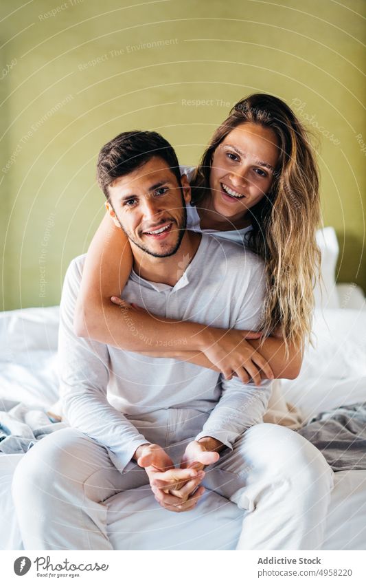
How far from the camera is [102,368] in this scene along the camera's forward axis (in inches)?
32.5

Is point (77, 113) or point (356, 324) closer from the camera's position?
point (77, 113)

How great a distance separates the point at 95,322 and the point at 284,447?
0.94 feet

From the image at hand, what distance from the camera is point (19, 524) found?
2.36 feet

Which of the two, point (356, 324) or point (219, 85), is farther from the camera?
point (356, 324)

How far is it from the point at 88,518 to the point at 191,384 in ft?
0.75

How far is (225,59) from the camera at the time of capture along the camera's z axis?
90 cm

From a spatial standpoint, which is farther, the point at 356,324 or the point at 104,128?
the point at 356,324

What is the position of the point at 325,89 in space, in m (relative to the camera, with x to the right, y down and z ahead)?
(0.24, -0.34, 0.98)

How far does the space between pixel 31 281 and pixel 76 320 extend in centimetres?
22

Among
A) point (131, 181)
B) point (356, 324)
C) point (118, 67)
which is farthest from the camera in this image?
point (356, 324)

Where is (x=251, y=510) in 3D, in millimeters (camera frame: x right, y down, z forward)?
(86, 274, 738)

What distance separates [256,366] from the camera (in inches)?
32.0

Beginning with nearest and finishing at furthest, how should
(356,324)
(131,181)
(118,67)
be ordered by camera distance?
(131,181), (118,67), (356,324)

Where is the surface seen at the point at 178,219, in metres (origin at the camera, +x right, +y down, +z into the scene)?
(-0.01, -0.10, 0.77)

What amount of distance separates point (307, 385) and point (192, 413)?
449 millimetres

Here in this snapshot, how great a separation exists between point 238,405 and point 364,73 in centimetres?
59

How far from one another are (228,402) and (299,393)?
412 mm

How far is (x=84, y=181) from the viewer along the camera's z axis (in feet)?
2.89

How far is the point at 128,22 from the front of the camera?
0.83 m

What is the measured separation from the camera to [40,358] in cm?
129

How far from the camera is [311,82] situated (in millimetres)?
954

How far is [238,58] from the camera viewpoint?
90cm
